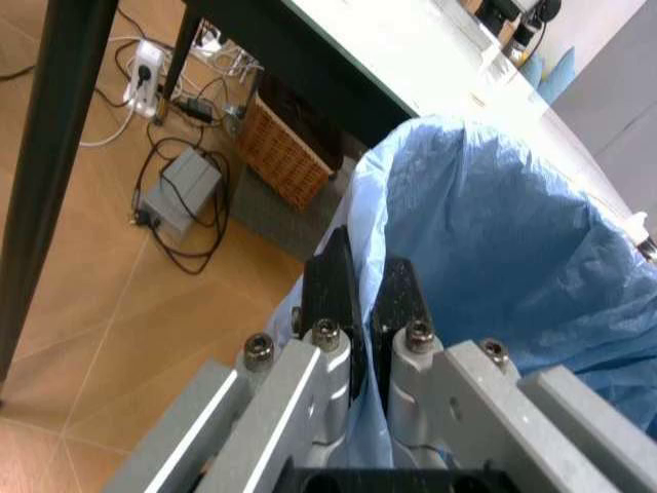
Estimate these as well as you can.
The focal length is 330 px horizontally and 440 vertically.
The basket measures 7 inches across.
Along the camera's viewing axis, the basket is 41 inches out.
